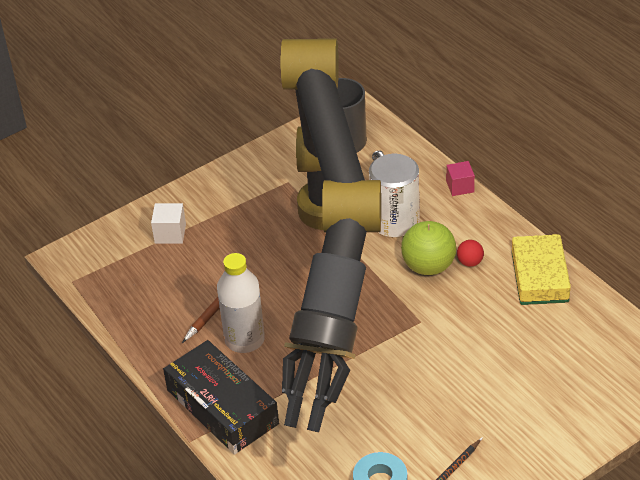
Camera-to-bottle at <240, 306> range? Around 2.08m.
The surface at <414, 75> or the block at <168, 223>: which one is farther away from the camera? The surface at <414, 75>.
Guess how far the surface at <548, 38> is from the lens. Around 4.12m.
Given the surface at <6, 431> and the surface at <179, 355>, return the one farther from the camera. The surface at <6, 431>.
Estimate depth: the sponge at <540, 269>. Around 2.19m.
